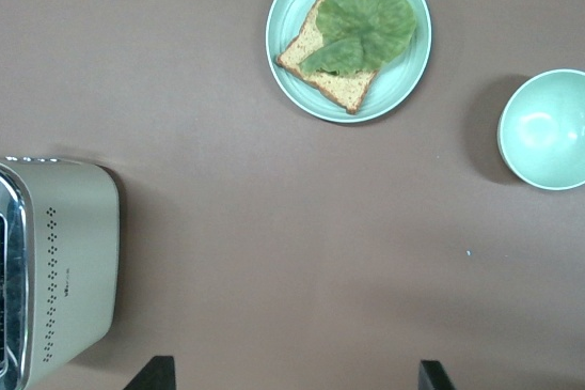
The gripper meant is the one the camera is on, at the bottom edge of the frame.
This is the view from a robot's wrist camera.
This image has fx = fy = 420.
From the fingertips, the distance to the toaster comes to forty centimetres.
